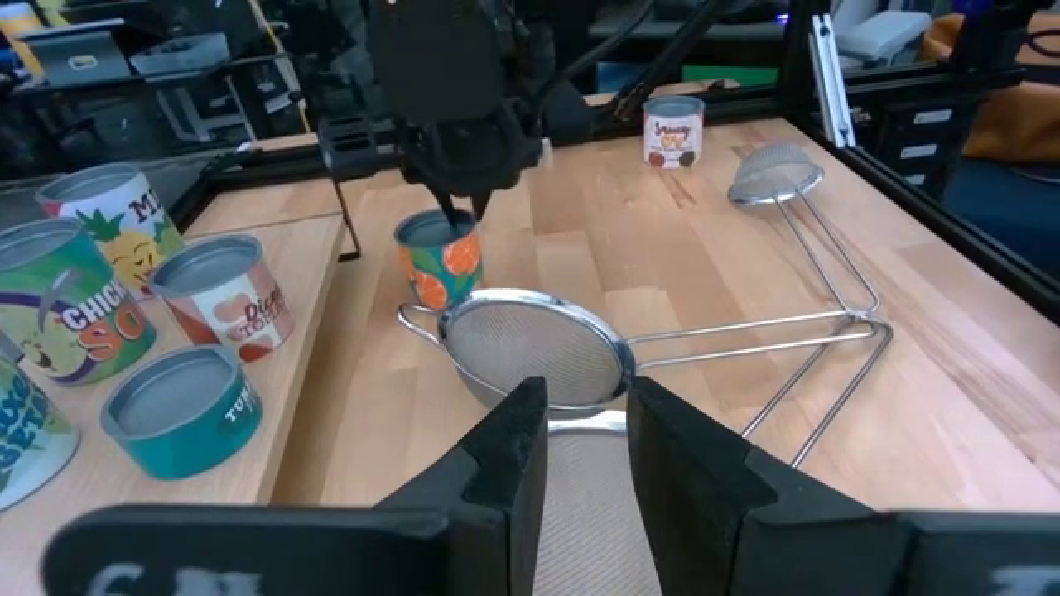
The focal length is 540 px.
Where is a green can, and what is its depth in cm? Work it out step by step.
Position in the image: (75, 323)
Edge pixels: (8, 229), (109, 375)
Span in pixels = sqrt((109 - 8)^2 + (375 - 229)^2) = 178 px
Real span: about 10.3 cm
Depth = focal length * real span / span in pixels = 540 * 10.3 / 178 = 31.2 cm
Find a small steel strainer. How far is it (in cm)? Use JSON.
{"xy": [517, 333], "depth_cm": 31.3}
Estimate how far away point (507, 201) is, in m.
0.56
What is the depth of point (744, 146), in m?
0.61
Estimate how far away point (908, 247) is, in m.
0.43
